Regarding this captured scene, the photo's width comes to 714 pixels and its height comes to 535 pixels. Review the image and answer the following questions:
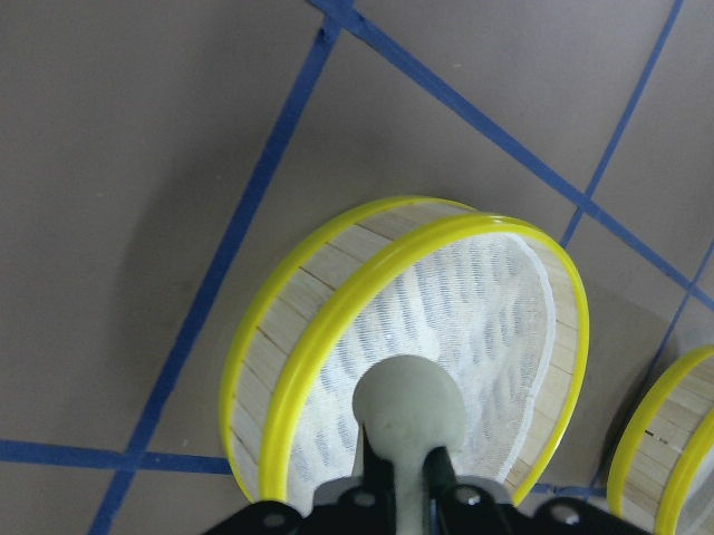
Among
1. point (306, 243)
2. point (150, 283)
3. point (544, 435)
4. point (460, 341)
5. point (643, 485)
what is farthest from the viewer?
point (643, 485)

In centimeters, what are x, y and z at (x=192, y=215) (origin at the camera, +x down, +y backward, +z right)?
(-2.3, -23.3, -7.6)

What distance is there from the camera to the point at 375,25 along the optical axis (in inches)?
9.96

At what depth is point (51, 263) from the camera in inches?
8.20

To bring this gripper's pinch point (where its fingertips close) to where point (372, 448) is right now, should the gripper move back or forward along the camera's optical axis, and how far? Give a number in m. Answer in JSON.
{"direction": "back", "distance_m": 0.021}

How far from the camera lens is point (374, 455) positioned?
13.6 cm

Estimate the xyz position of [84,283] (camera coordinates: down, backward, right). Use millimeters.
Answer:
(7, -217, -117)

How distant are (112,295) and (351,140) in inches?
5.33

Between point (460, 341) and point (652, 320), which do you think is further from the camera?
point (652, 320)

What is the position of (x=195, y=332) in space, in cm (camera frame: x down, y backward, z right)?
(3.2, -25.0, -8.0)

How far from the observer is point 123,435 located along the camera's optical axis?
0.807 ft

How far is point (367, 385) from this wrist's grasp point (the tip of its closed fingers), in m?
0.023

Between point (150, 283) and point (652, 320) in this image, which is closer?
point (150, 283)

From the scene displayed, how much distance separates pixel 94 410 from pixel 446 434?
6.77 inches

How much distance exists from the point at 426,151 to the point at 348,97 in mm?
59

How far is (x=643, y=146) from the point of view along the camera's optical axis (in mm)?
406

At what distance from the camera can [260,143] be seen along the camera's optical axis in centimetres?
23.9

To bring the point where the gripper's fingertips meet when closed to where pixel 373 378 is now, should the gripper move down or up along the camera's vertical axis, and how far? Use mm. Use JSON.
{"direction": "up", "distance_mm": 22}

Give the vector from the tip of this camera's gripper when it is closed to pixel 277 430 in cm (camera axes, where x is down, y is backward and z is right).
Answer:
(1.1, -5.7, -4.8)

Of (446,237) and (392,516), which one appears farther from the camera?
(446,237)

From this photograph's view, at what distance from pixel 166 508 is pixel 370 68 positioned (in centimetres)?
25.1

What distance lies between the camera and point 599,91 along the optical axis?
35.8cm

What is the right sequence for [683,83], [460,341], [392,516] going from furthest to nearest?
[683,83], [460,341], [392,516]

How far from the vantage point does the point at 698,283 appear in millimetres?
535

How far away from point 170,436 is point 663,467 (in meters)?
0.436

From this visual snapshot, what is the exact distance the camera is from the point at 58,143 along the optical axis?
197mm

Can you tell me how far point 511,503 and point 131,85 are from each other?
0.650ft
